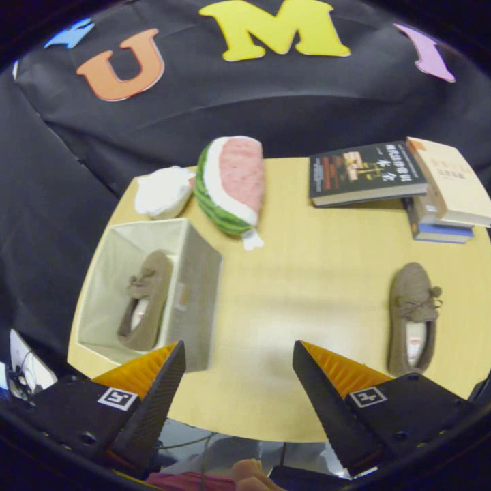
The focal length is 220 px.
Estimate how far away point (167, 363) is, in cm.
10.5
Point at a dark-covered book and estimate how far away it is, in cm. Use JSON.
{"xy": [367, 172], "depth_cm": 39.3}
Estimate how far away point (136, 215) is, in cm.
63.7
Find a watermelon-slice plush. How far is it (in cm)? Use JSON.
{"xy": [228, 183], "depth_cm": 41.2}
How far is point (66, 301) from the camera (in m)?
0.77
